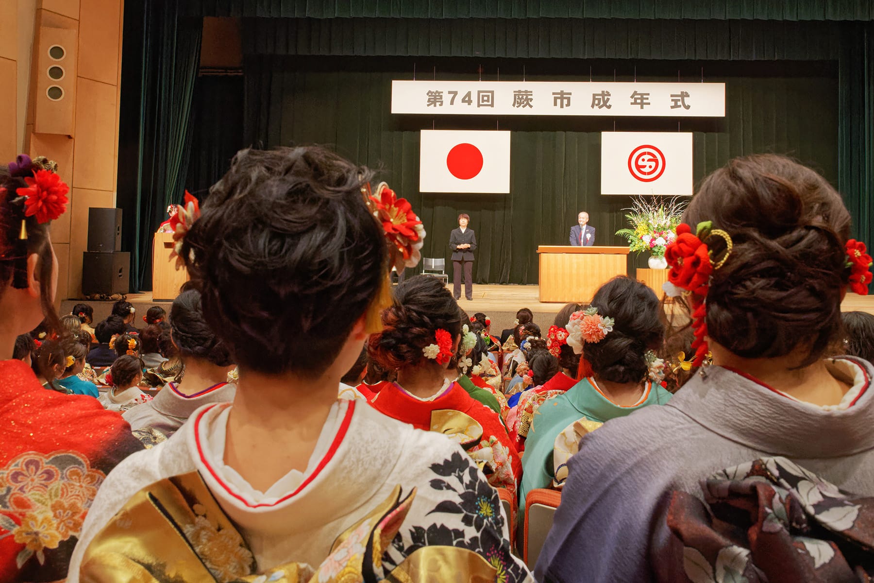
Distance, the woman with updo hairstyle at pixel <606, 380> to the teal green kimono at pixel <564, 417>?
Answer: 0.4 ft
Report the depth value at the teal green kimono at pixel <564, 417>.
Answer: 8.7 ft
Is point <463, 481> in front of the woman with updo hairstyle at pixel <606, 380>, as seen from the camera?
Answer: yes
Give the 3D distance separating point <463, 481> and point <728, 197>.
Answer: 2.5 ft
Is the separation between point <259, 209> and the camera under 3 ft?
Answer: no
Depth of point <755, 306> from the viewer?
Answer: 6.9 ft
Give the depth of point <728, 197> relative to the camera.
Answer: 7.1 ft
